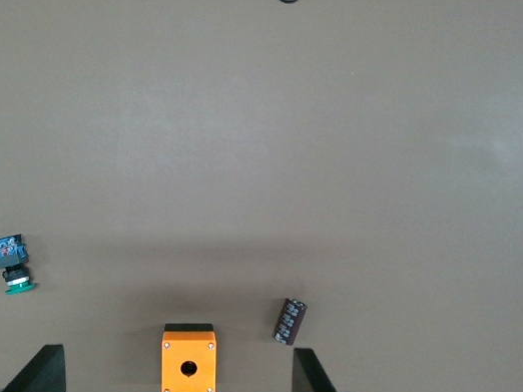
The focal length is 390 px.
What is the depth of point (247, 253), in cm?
56.6
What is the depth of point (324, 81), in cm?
54.9
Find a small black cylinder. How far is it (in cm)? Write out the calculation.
Pixel: (290, 320)
Edges: (282, 343), (296, 300)
Span in the image = sqrt((296 - 282)^2 + (343 - 300)^2) = 45 px
True span ≈ 6.6 cm
Depth = focal length * true span / span in the image = 390 * 6.6 / 45 = 57.2 cm
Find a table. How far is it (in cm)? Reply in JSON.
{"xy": [185, 174], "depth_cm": 55.1}
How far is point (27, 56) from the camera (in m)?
0.526
